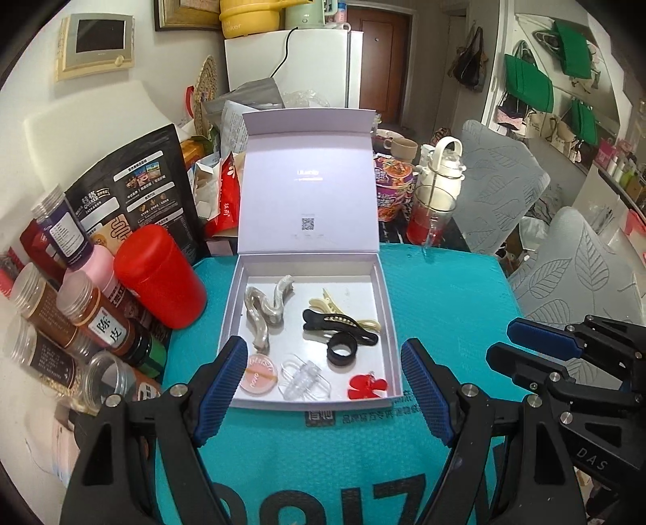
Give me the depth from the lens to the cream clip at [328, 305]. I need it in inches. 14.7
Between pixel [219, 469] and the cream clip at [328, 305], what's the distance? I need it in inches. 11.5
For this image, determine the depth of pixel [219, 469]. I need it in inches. 8.9
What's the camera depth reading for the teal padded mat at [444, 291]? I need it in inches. 15.9
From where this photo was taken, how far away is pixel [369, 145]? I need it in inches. 15.5
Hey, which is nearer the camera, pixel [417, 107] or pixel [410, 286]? pixel [410, 286]
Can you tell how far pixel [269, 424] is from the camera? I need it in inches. 10.8
